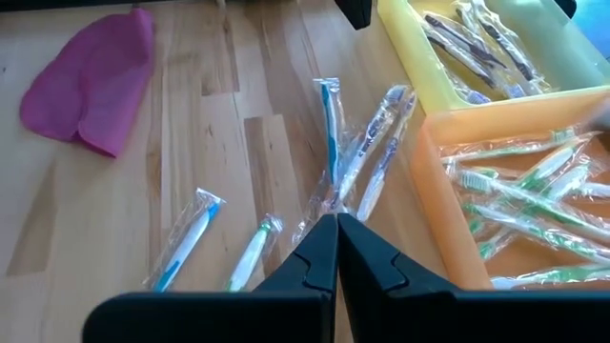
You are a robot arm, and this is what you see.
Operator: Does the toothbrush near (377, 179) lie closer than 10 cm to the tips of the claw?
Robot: no
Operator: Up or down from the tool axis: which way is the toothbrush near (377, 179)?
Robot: down
